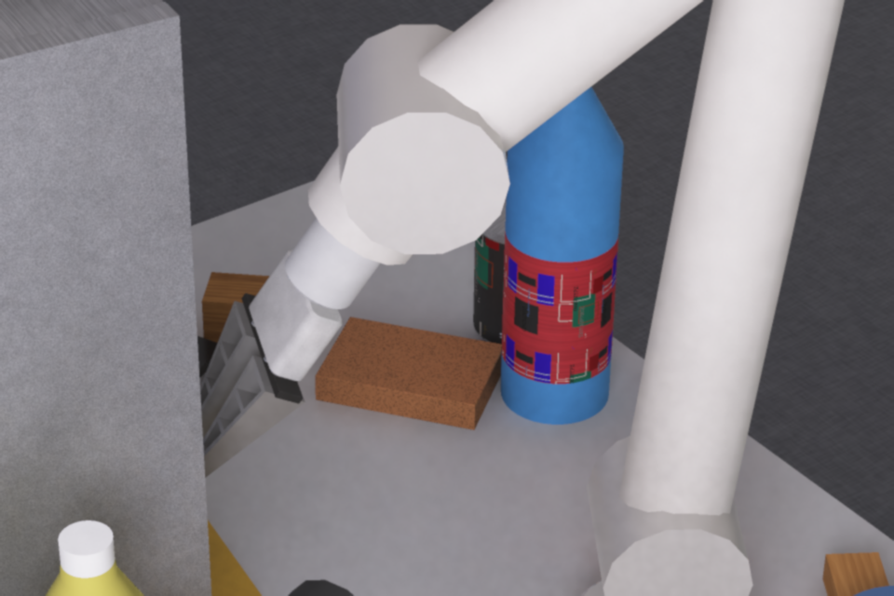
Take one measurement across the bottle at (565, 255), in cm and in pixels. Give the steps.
Physical span ≈ 8.6 cm
Edges: (504, 253), (616, 257)
Span in the image = √((616 − 504)² + (257 − 253)²) = 112 px
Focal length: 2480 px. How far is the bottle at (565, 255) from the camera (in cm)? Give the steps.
Depth = focal length × physical span / span in the image = 2480 × 8.6 / 112 = 190.4 cm
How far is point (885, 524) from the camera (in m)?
3.135
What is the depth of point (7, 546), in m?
1.447
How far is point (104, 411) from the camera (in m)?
1.433
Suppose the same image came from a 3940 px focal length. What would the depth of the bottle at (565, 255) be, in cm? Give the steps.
Depth = focal length × physical span / span in the image = 3940 × 8.6 / 112 = 302.5 cm
